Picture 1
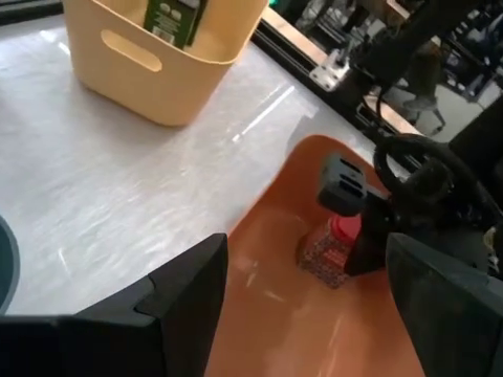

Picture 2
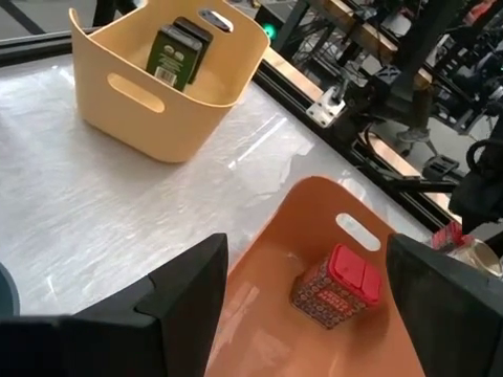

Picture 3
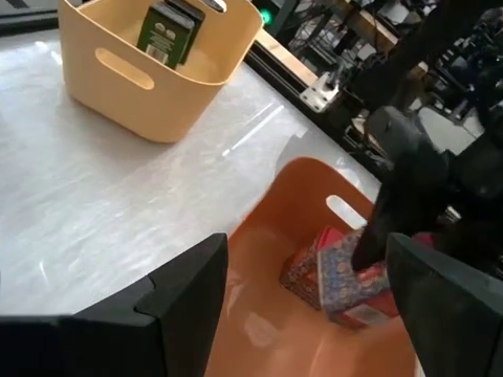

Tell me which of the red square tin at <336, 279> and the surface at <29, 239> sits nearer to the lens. red square tin at <336, 279>
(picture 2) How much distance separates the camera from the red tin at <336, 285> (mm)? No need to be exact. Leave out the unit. 339
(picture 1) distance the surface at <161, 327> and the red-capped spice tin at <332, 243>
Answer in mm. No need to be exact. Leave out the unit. 298
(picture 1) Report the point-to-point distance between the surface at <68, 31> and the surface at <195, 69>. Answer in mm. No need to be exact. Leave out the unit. 138
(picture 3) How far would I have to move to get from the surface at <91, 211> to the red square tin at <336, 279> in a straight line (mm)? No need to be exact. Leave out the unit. 242
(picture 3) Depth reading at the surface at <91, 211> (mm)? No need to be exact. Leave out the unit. 344
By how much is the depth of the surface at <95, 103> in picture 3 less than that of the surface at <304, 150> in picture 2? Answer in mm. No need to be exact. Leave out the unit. 210
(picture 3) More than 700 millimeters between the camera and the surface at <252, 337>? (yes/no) no
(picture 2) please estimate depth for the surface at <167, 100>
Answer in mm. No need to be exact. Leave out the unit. 353
